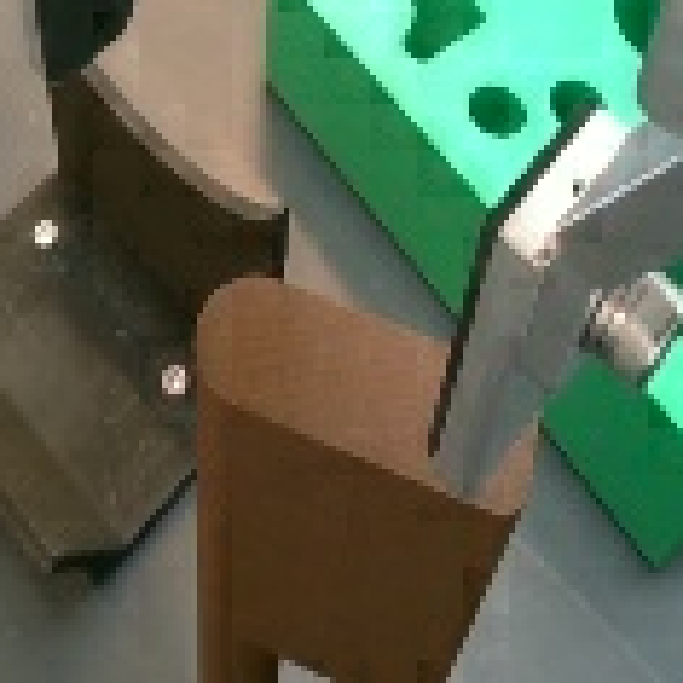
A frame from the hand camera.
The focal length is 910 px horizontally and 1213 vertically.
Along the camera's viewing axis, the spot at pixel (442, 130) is 34.5 cm out.
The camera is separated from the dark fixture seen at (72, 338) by 33.5 cm.
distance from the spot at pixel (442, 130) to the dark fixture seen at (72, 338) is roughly 15.1 cm
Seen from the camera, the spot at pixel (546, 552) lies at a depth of 32.7 cm.
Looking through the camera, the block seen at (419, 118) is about 34.7 cm away.
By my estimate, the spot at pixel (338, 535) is 17.6 cm from the camera.
